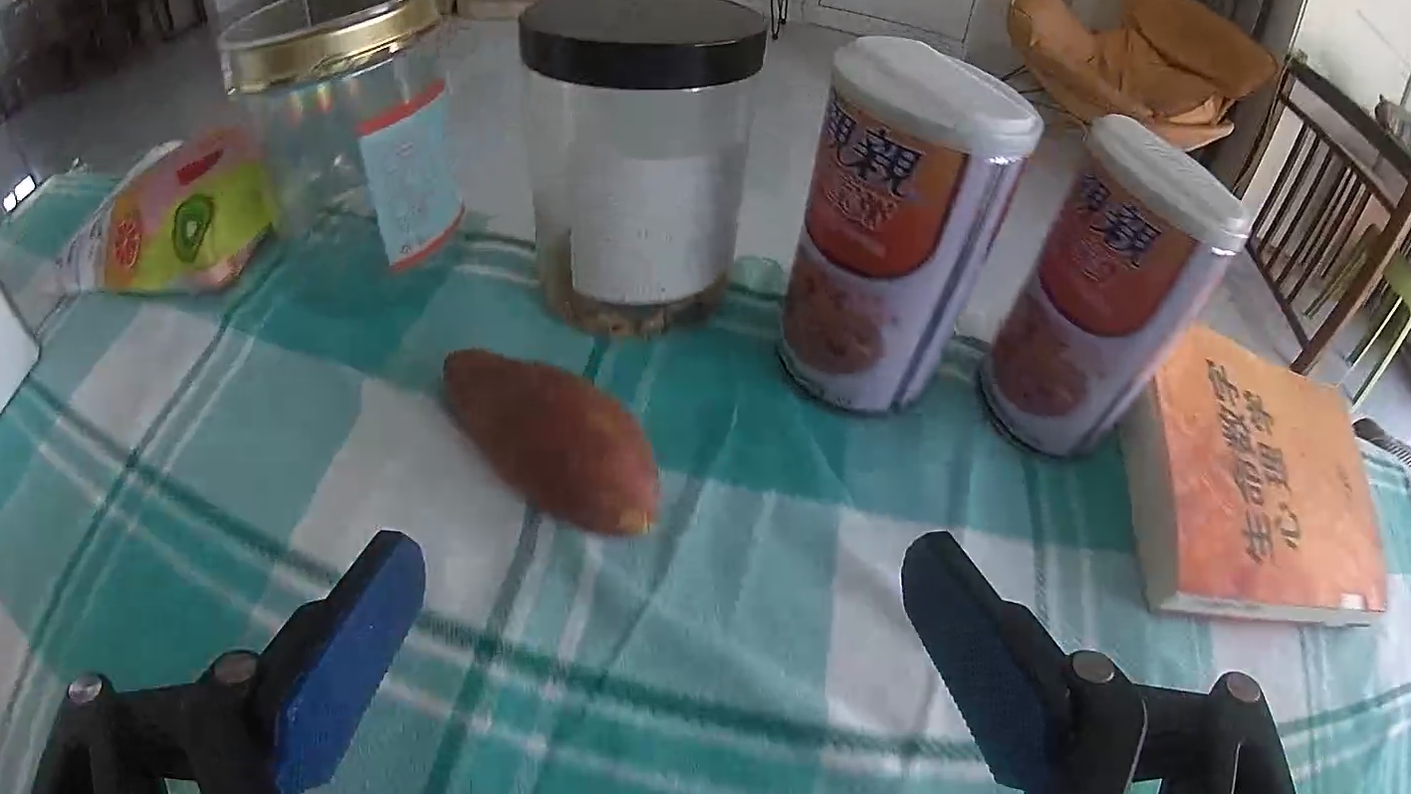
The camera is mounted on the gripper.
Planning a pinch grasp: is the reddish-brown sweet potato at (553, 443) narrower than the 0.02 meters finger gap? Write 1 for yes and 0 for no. 0
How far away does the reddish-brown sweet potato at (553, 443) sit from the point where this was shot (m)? 0.163
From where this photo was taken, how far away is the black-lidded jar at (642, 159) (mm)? 176
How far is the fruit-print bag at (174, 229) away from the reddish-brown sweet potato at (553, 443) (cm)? 23.1
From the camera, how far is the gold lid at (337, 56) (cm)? 16.7
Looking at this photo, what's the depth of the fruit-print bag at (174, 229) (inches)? 8.7
